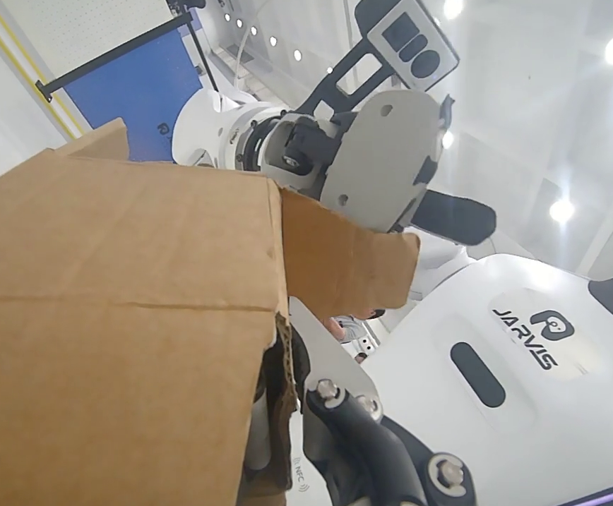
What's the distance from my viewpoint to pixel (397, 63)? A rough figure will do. About 0.23 m.
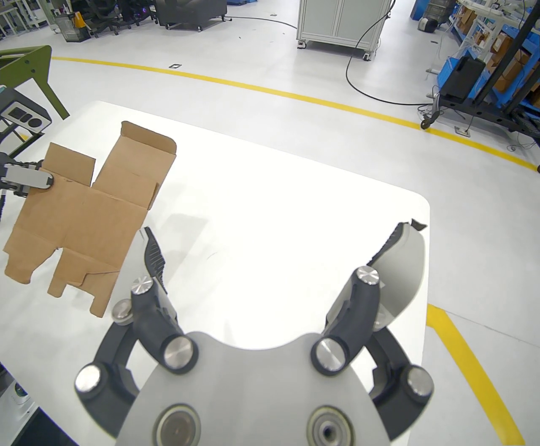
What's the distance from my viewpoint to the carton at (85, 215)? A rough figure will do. About 0.25 m.
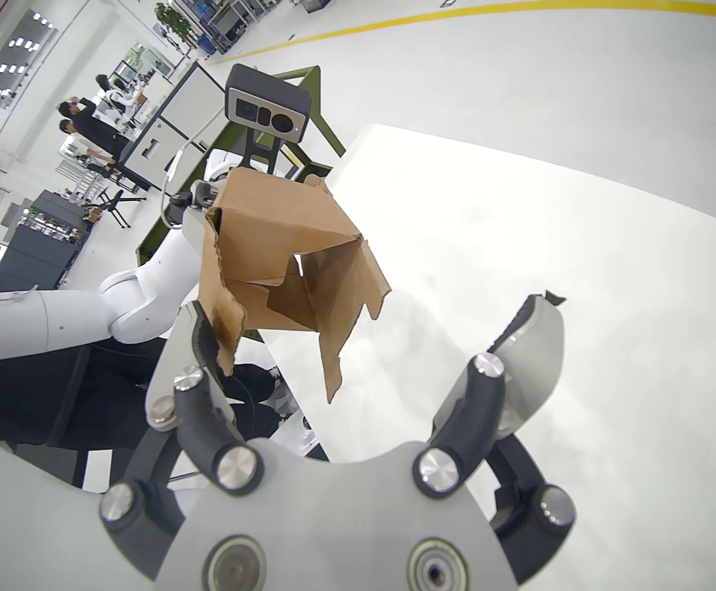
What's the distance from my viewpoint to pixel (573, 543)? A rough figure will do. About 0.25 m.
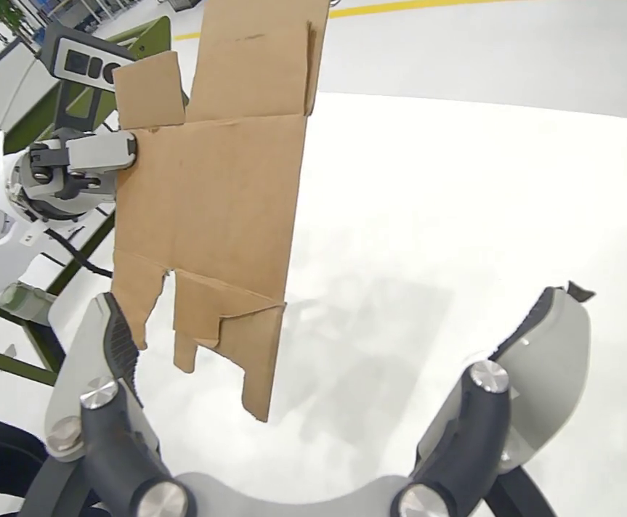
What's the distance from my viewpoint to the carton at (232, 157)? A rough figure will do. About 0.18 m.
